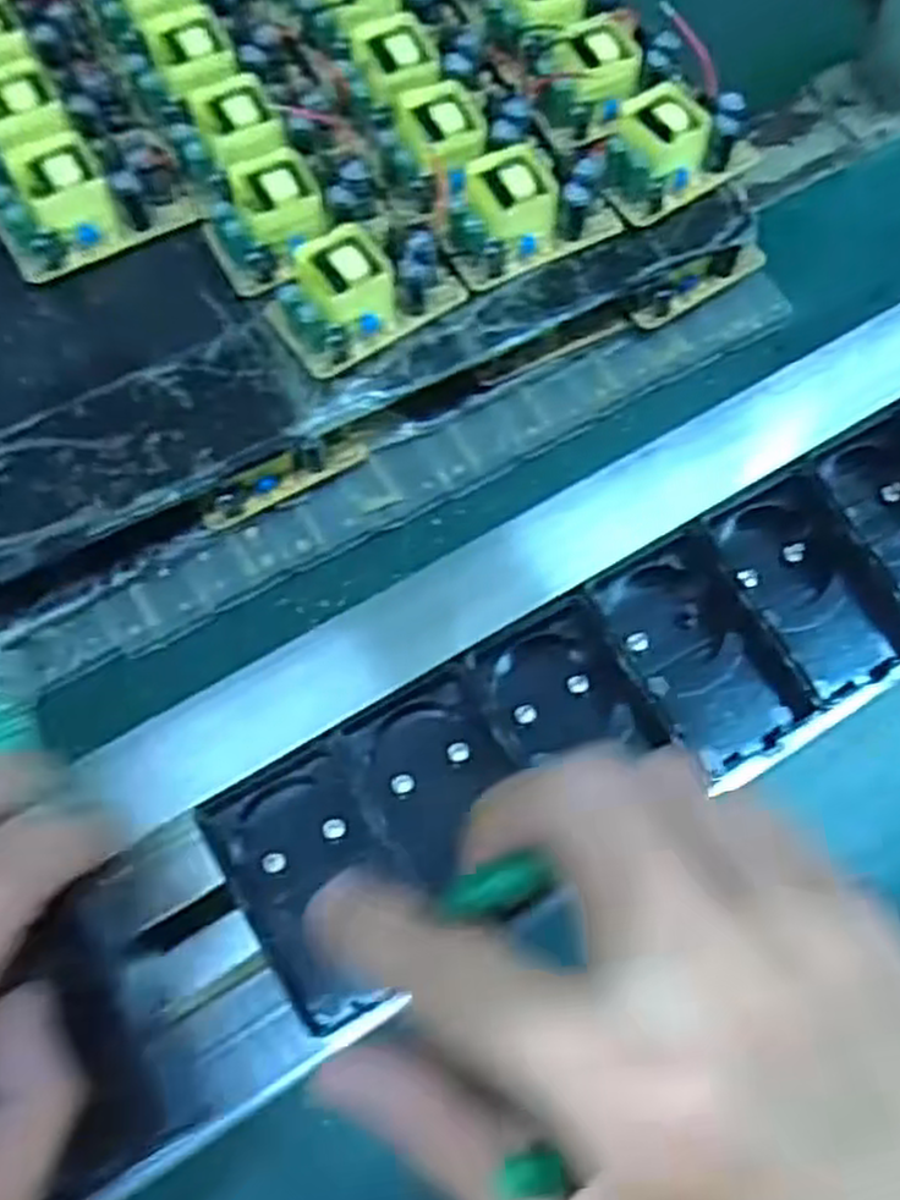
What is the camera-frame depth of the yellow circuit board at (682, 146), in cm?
35.6
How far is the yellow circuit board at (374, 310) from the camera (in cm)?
32.9
